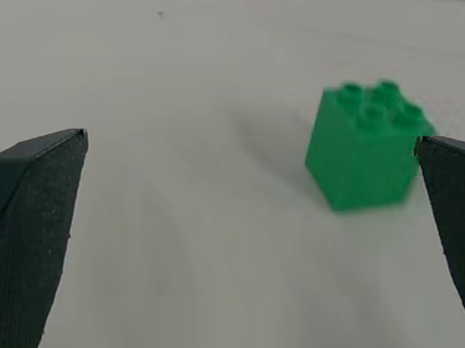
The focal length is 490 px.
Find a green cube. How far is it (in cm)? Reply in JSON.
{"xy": [366, 145], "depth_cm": 16.6}
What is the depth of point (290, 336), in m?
0.138
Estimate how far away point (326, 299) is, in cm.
14.8
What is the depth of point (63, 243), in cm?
8.8
